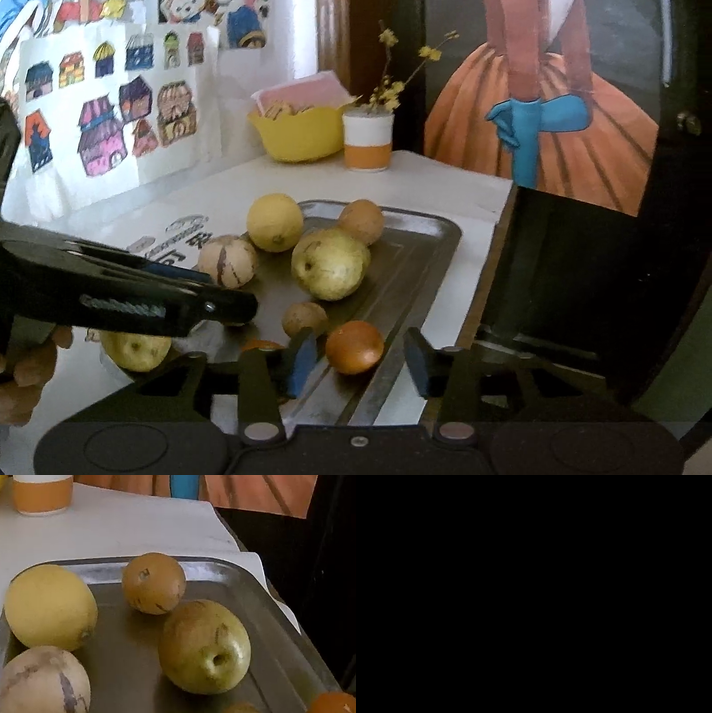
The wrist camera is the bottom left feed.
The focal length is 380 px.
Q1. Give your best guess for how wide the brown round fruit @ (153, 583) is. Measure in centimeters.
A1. 4.7 centimeters, roughly.

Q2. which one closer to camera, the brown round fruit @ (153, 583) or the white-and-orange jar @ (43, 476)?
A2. The brown round fruit is closer to the camera.

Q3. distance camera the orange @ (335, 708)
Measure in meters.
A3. The depth is 0.164 meters.

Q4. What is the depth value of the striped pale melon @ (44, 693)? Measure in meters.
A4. It's roughly 0.163 meters from the lens.

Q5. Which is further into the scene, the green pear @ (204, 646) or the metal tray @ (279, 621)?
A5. The farther one is the metal tray.

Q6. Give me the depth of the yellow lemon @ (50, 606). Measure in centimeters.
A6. It's 21.2 centimeters away.

